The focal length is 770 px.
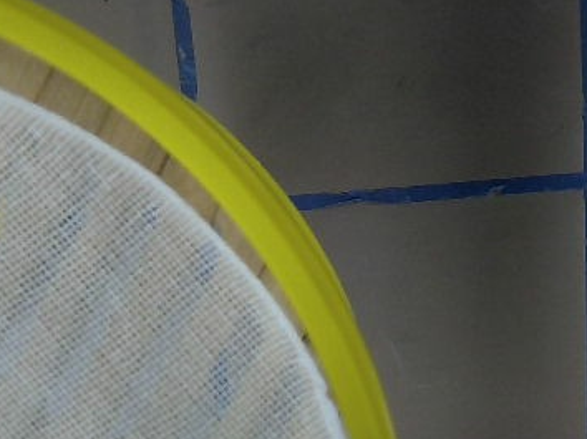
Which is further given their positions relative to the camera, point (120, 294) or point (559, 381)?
point (559, 381)

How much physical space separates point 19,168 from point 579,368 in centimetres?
41.2

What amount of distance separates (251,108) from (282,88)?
0.87 inches

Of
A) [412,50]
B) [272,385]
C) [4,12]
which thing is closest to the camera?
[4,12]

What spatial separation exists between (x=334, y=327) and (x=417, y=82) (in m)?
0.352

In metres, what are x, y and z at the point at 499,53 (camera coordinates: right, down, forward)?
(0.123, -0.098, 0.454)

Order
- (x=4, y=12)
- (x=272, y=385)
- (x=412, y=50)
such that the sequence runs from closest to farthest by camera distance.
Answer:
(x=4, y=12) → (x=272, y=385) → (x=412, y=50)

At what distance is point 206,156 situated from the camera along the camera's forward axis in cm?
12.6

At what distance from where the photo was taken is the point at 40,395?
0.546ft

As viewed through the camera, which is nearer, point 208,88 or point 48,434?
point 48,434

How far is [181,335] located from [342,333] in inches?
1.71

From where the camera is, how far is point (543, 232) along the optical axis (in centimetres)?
46.6

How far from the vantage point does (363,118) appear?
46.2 cm

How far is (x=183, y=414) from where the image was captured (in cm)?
16.1

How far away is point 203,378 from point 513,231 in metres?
0.346

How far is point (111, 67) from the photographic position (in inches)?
4.91

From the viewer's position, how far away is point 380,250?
0.471 m

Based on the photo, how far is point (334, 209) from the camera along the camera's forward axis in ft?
1.538

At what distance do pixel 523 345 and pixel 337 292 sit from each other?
37.6 cm

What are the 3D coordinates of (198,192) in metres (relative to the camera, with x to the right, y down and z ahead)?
(-0.018, -0.005, 0.148)

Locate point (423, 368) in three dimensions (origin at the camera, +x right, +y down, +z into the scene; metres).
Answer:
(0.083, 0.095, 0.479)

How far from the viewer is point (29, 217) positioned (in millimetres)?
158

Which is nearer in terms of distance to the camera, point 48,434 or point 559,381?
point 48,434
